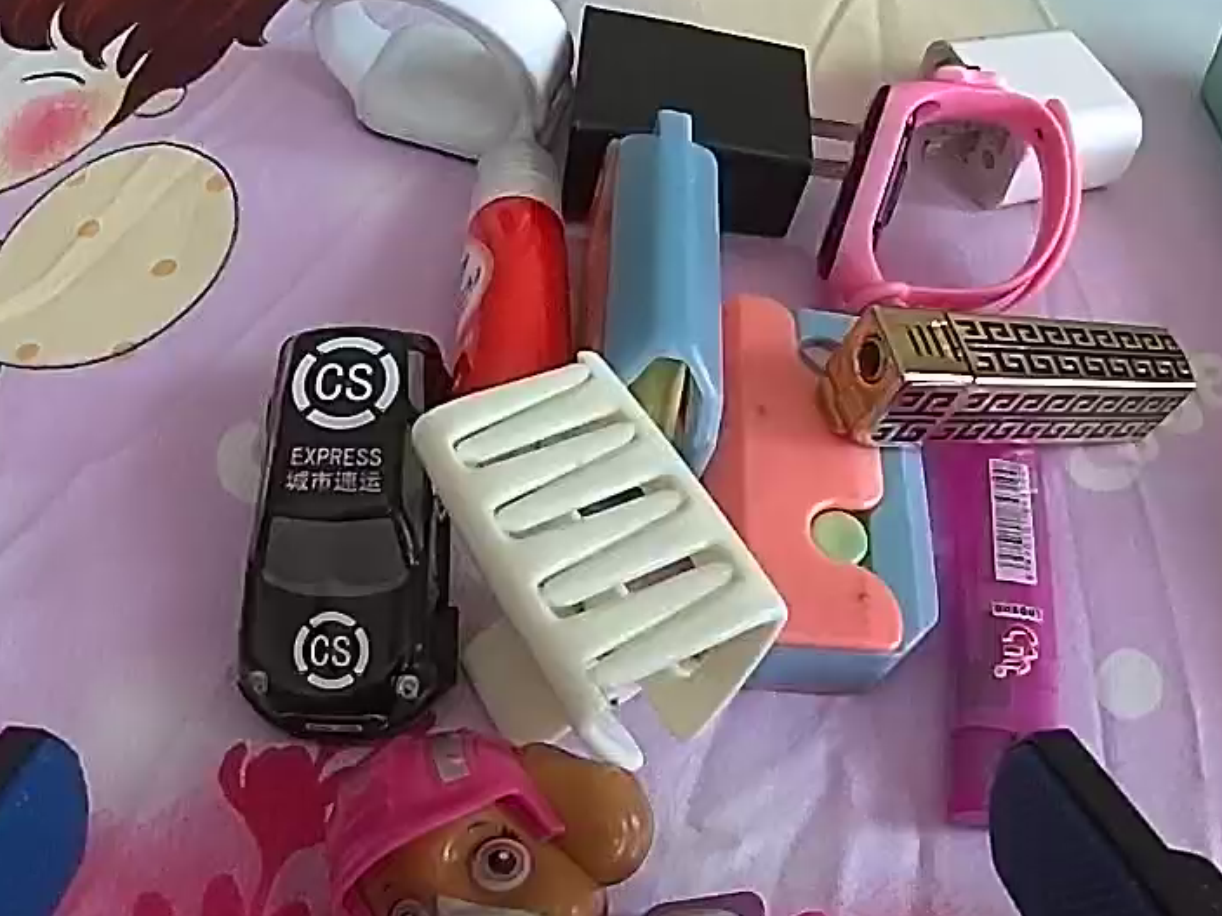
Operator: Of the statements the black toy car is nearer or the pink watch is nearer, regarding closeness to the lens, which one is an error?
Robot: the pink watch is nearer
Operator: Suppose a robot drags the pink watch a little to the left. Relative to the image, is that toward the centre or away from the centre?
Robot: toward the centre
Operator: In the camera image, which way does the gripper travel when it goes straight from the purple tube at (x=1005, y=609) over to the black toy car: right or left?
Robot: left
Operator: For a viewer looking at a mirror reflection of this photo, which item sits on the right-hand side, the white adapter or the black toy car?
Robot: the black toy car
